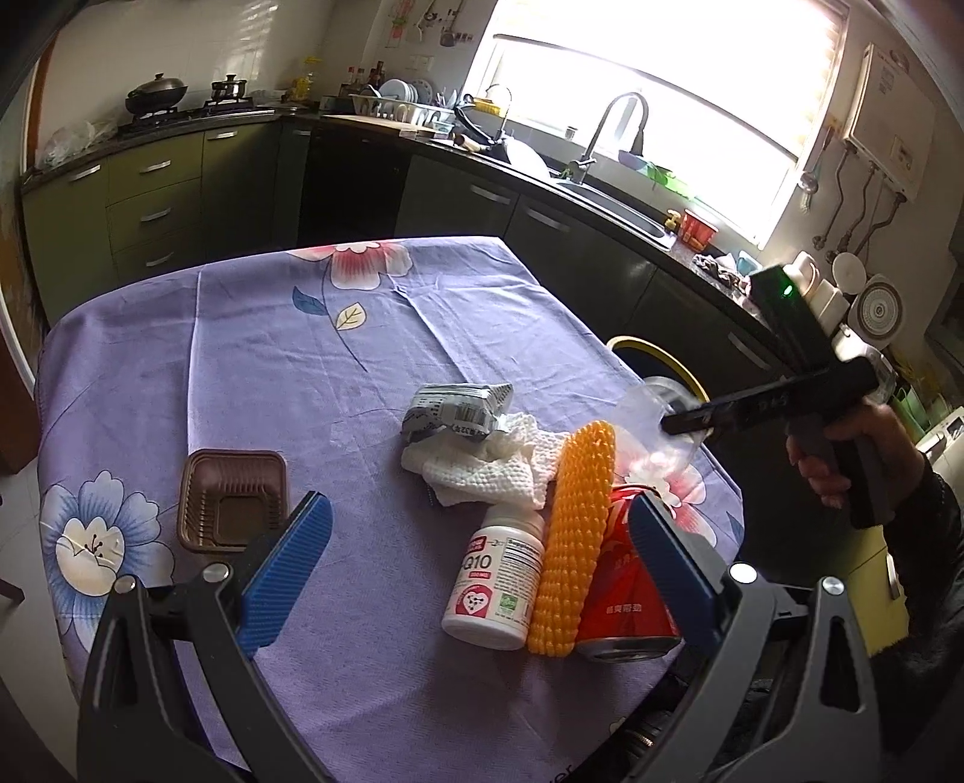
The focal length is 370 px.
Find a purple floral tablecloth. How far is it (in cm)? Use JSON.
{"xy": [240, 361], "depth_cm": 27.3}
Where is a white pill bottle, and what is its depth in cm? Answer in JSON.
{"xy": [494, 584], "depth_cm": 17.2}
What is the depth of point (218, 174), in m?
1.101
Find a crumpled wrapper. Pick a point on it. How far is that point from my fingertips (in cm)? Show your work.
Where the fingertips would meet: at (478, 491), depth: about 13.1 cm
Crumpled wrapper: at (457, 413), depth: about 25.2 cm
Forward = object depth - fingertip depth = 25.2 - 13.1 = 12.1 cm
Right of the fingertips: about -1.4 cm
Down from the fingertips: about -2.2 cm
Straight-line distance = sqrt(forward^2 + right^2 + down^2) = sqrt(12.1^2 + (-1.4)^2 + (-2.2)^2) = 12.4 cm
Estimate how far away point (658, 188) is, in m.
1.102
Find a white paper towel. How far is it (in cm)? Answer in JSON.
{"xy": [488, 467], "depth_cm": 23.3}
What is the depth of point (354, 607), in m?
0.179
